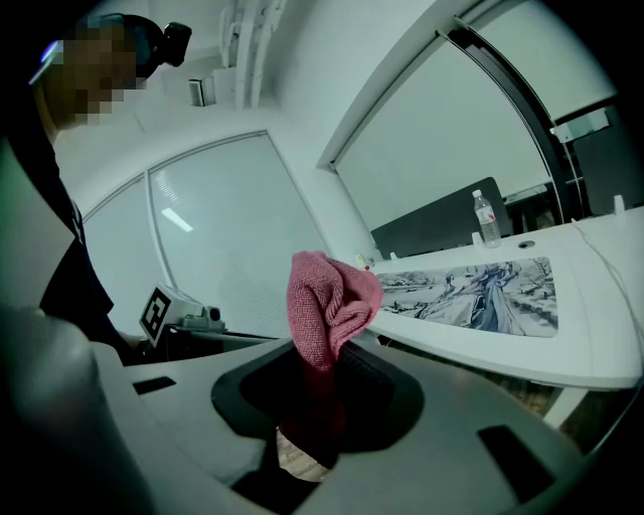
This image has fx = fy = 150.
Camera distance of the spot at (394,338) in mm? Leave out the unit. -> 365
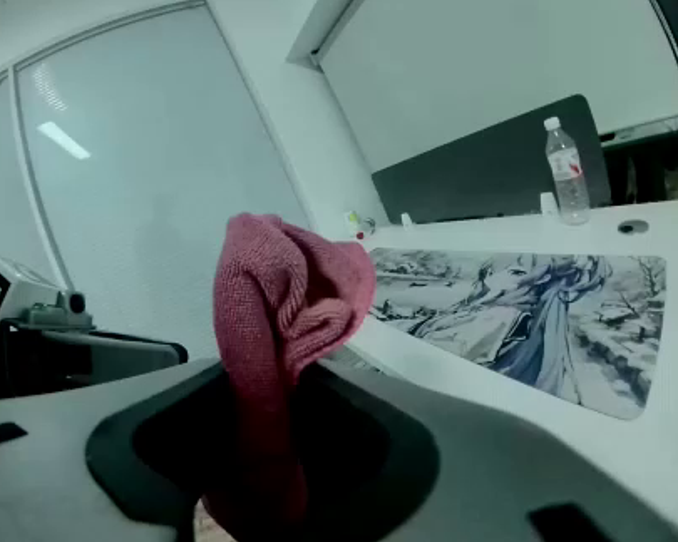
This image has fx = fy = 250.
Camera distance of the spot at (128,385) in mm? Leave out the unit. -> 60
